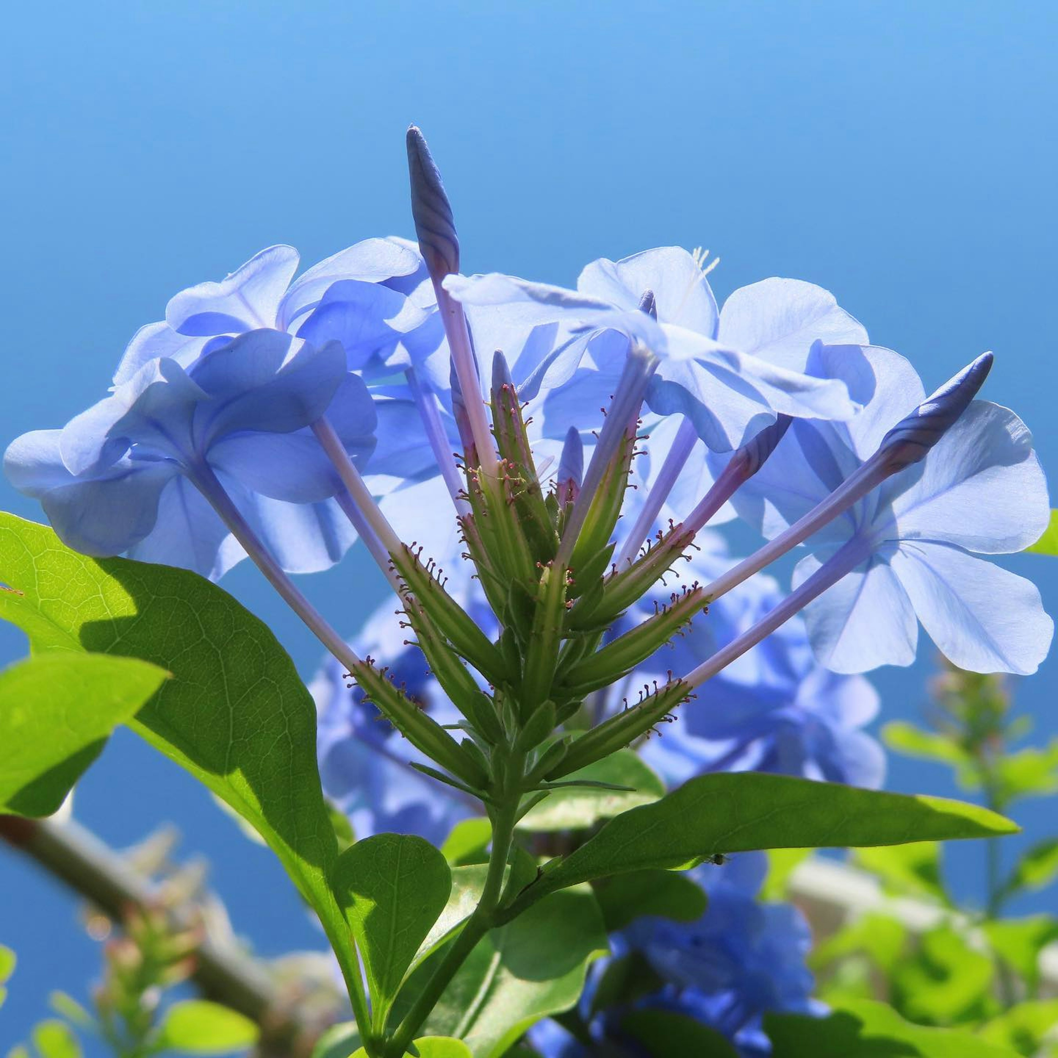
What distance is there between the pointed blue bud @ (431, 210) and the plumbago flower @ (915, 530)?
Answer:
4.3cm.
What distance separates the pointed blue bud @ (431, 210) from the camera?
Answer:
12.1cm.
What is the distance between the camera and the slender floral tube @ (439, 268)?
Answer:
12.1cm.
Say the depth of pixel (205, 693).
Answer:
11.9cm.
Would you say the shaded petal @ (976, 609) sits under 28cm away from the camera?
Answer:
Yes.
Estimate the camera's range to the green leaf @ (761, 826).
Answer:
11.6cm.
What distance separates the shaded petal @ (976, 609) from pixel (293, 785)?
Answer:
5.2cm.
Camera distance of the plumbago flower @ (915, 530)?
Answer:
12.9cm.
